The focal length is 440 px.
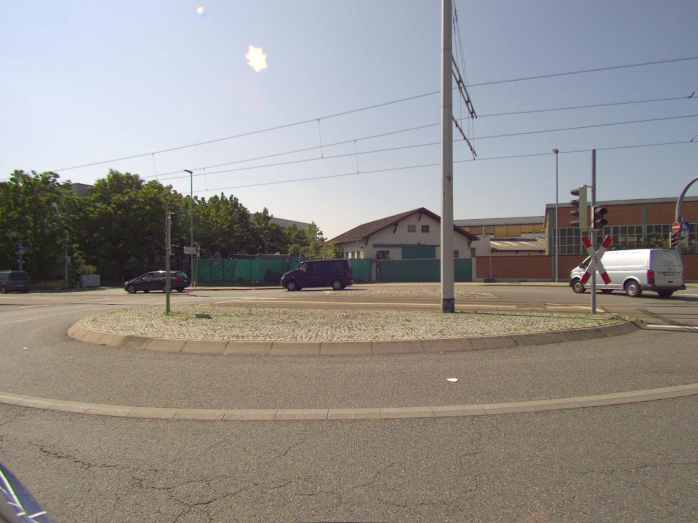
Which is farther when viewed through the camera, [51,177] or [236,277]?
[51,177]

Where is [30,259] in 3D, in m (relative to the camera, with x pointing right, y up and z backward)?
(-29.98, 0.20, -40.93)

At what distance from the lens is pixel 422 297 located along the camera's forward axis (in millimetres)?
19400

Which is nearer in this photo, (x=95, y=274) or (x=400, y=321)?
(x=400, y=321)

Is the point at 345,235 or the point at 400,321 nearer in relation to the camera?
the point at 400,321

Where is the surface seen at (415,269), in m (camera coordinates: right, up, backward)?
(5.53, -0.69, -35.94)

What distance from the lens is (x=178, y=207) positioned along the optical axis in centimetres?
5046

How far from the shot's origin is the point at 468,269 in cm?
3425

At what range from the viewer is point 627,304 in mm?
15210

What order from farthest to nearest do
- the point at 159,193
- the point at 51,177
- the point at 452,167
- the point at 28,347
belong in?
1. the point at 159,193
2. the point at 51,177
3. the point at 452,167
4. the point at 28,347

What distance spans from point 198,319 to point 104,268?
3849 cm

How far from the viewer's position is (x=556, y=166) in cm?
3083

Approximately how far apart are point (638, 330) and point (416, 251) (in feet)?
128

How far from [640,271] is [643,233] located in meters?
16.3

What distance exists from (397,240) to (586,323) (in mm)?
38962

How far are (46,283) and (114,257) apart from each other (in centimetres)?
690

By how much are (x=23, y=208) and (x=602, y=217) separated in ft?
157

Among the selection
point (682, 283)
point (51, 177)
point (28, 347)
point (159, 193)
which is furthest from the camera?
point (159, 193)

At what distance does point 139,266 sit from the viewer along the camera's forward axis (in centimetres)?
5387

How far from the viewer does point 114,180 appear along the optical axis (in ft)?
148

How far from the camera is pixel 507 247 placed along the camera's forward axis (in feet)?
183

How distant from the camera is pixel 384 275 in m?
37.1

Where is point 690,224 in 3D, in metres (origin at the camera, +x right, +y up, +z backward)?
(20.18, 2.11, -25.75)
